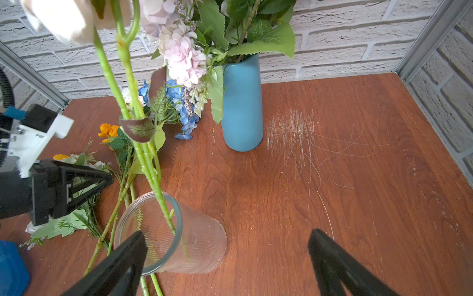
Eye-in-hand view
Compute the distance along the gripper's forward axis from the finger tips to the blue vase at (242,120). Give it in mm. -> 241
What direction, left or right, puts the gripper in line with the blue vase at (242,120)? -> right
